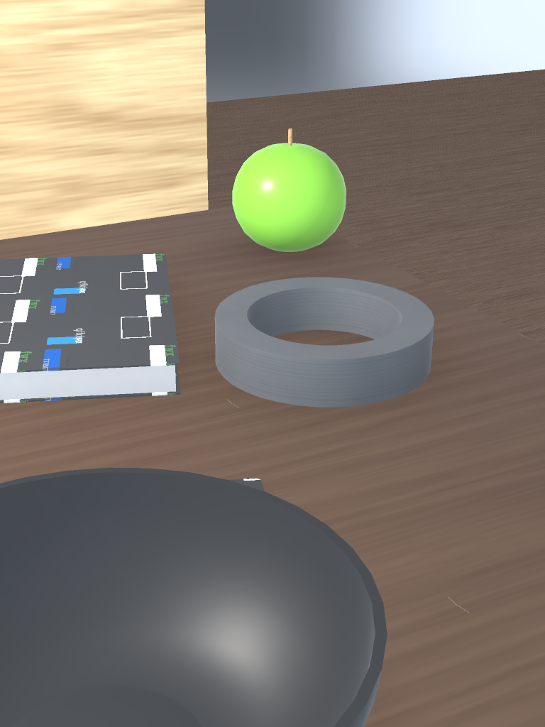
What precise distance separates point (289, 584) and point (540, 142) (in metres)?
4.50

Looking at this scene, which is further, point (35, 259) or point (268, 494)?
point (35, 259)

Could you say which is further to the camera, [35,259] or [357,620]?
[35,259]

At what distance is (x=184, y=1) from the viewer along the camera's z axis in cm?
87.5

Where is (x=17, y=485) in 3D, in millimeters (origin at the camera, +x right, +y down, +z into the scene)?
(-79, 38, 348)

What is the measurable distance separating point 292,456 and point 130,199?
49.0 centimetres

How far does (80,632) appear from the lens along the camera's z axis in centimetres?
34.9

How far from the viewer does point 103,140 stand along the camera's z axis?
885 mm

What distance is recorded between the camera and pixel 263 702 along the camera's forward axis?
1.056 ft

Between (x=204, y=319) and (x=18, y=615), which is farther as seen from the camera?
(x=204, y=319)

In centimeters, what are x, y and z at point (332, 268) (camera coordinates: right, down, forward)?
(3.7, -5.8, 68.7)

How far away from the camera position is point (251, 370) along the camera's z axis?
20.52 inches

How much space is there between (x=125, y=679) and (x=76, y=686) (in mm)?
15

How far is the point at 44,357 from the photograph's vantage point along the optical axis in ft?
1.72

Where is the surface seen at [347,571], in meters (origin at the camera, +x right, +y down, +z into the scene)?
(0.021, 0.058, 0.313)

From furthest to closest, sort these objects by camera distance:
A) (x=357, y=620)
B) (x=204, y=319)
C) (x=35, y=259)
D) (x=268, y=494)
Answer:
1. (x=35, y=259)
2. (x=204, y=319)
3. (x=268, y=494)
4. (x=357, y=620)

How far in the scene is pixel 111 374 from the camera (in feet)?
1.70

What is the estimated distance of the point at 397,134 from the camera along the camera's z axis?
4708 mm

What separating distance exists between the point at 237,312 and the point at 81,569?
0.22 metres

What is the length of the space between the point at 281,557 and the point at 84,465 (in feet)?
0.49

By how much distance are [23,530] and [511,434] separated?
231 millimetres

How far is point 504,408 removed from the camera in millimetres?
515

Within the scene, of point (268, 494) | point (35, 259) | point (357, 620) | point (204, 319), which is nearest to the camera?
point (357, 620)
